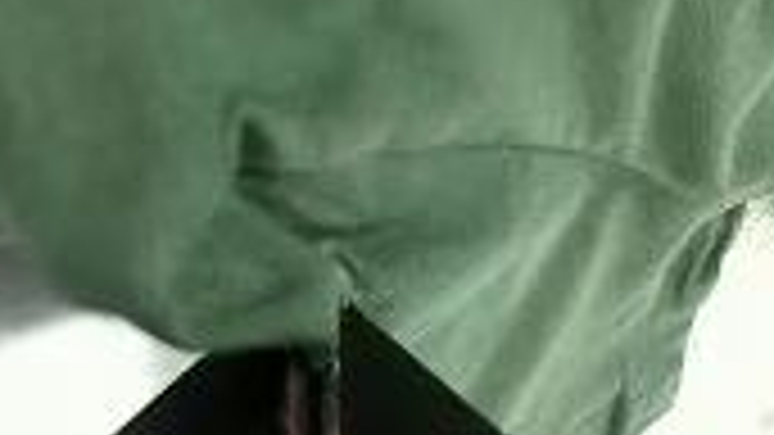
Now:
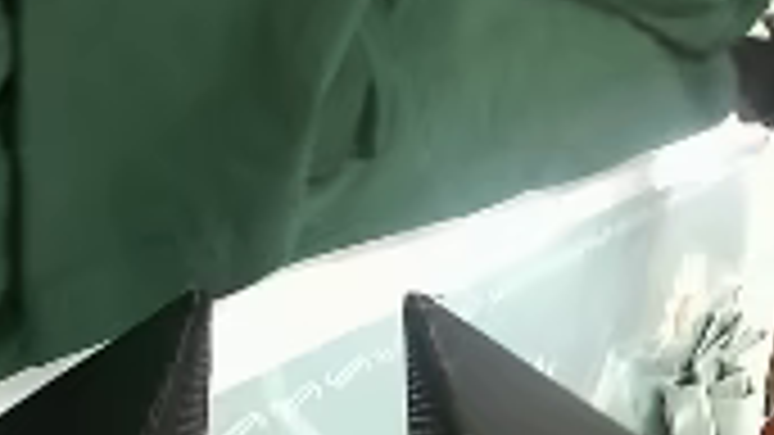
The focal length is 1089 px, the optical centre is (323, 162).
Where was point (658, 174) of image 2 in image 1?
out of view
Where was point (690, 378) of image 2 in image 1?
out of view
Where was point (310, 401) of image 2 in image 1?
out of view
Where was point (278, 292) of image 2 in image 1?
out of view
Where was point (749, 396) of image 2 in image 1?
out of view
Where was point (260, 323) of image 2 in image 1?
out of view
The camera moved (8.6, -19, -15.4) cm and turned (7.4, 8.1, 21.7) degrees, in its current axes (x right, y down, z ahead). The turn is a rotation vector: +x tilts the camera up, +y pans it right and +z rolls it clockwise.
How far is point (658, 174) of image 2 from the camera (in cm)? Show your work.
Match in image 1: out of view, so can't triangulate
Depth ~ 71.4 cm
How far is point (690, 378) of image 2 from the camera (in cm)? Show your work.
Match in image 1: out of view, so can't triangulate
Depth ~ 87.2 cm
